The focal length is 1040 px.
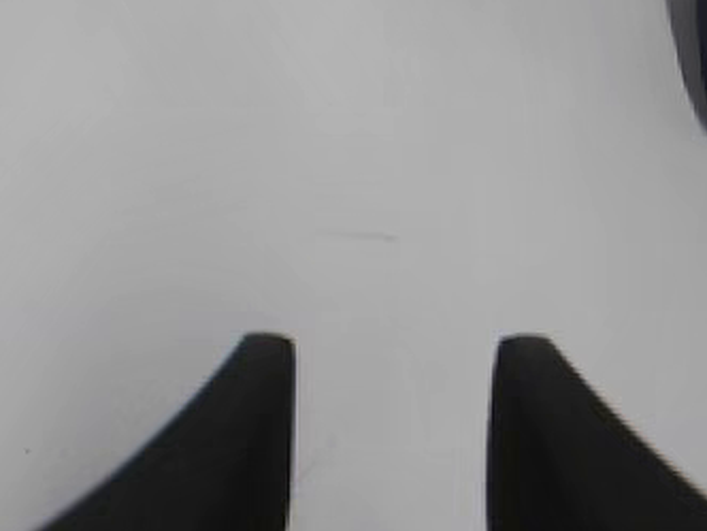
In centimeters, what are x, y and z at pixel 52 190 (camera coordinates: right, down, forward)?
(-11.8, -3.0, 41.4)

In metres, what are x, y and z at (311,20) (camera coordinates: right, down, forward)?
(-0.019, -0.113, 0.475)

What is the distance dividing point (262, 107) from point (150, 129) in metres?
0.048

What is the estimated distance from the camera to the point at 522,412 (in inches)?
3.98

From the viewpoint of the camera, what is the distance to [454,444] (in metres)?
0.365

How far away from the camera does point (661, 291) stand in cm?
40.4

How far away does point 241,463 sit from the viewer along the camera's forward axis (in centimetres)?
8.9

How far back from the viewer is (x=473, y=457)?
0.363 m

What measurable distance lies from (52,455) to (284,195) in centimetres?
13.1

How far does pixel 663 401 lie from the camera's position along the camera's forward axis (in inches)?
14.89

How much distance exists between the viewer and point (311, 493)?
1.159ft

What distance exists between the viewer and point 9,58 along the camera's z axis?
0.451 metres

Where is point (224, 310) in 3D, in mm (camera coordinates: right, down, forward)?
(-47, 16, 389)

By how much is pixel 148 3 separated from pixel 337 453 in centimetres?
23.3

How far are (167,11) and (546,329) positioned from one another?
225 mm

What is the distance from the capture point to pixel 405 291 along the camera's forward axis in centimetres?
39.8

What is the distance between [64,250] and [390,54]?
0.168m

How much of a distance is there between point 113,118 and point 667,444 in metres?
0.252
